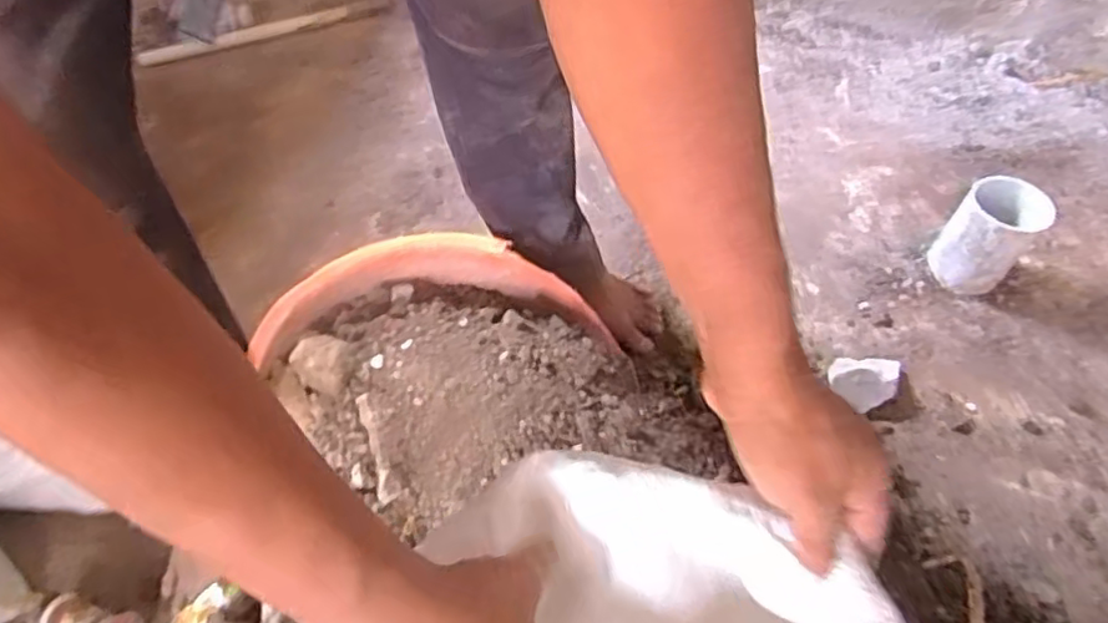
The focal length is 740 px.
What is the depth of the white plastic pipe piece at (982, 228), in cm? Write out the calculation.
Opposite edges: (1031, 184), (940, 286)
True size ≈ 17.7 cm
Size in pixels = √((1031 − 940)² + (286 − 184)²) = 137 px
Distance from the camera = focal length × true size / size in pixels = 740 × 17.7 / 137 = 95.6 cm
